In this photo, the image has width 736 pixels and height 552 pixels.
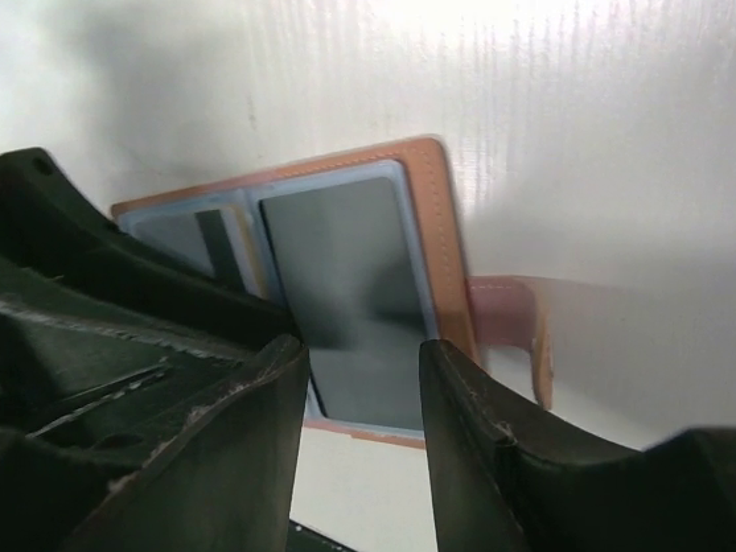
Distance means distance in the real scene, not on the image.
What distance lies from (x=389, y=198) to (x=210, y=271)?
0.09 meters

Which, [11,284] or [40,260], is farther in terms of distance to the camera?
[40,260]

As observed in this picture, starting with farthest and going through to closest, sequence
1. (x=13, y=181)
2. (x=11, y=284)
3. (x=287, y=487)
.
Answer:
1. (x=13, y=181)
2. (x=11, y=284)
3. (x=287, y=487)

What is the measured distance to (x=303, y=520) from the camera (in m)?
0.25

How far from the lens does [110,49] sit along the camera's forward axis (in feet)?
0.66

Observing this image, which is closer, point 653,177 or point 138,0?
point 653,177

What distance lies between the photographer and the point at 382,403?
0.19 m

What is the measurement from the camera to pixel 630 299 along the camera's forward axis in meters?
0.13

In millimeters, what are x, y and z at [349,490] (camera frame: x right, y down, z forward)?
(-8, 91, 219)

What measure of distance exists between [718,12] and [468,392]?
0.294 feet

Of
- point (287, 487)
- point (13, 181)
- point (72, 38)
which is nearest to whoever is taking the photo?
point (287, 487)

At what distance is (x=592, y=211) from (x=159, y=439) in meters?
0.11

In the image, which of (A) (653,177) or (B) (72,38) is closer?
(A) (653,177)

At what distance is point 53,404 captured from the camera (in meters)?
0.16

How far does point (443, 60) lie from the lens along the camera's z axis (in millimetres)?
134

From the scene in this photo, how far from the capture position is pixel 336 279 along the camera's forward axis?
17.7cm

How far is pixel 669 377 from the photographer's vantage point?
13.1 cm

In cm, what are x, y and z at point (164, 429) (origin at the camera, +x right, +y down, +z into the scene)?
(-3.0, 2.3, 7.7)

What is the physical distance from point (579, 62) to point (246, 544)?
119 mm

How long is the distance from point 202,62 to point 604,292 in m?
0.15

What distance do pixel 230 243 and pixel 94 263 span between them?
0.154 feet

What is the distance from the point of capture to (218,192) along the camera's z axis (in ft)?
0.63

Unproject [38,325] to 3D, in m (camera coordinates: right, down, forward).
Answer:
(-0.094, 0.014, 0.147)
